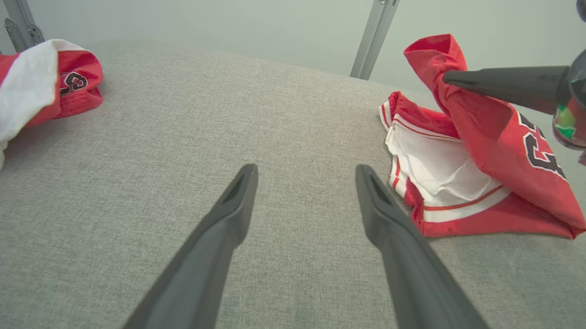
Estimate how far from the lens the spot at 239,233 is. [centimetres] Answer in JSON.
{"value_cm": 8.6}
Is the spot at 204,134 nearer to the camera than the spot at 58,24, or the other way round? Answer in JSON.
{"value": "spot at 204,134"}
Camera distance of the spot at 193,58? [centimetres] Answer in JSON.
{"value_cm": 39.1}
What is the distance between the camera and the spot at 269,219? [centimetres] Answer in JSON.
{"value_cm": 20.3}
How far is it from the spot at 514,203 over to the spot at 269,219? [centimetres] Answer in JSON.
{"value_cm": 23.7}
